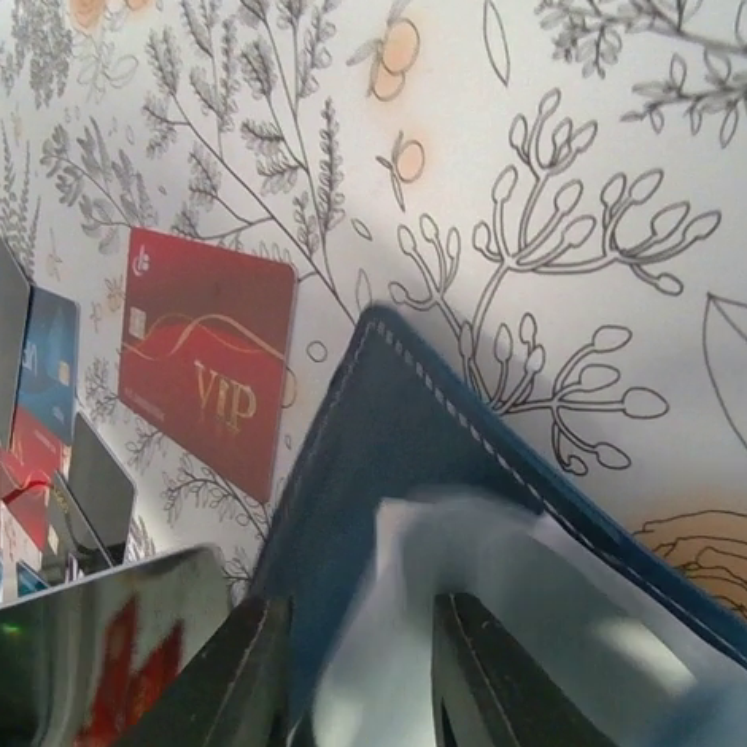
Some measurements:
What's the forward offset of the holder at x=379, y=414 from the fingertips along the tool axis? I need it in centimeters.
The holder at x=379, y=414 is 3.7 cm ahead.
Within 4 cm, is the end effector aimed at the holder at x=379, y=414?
yep
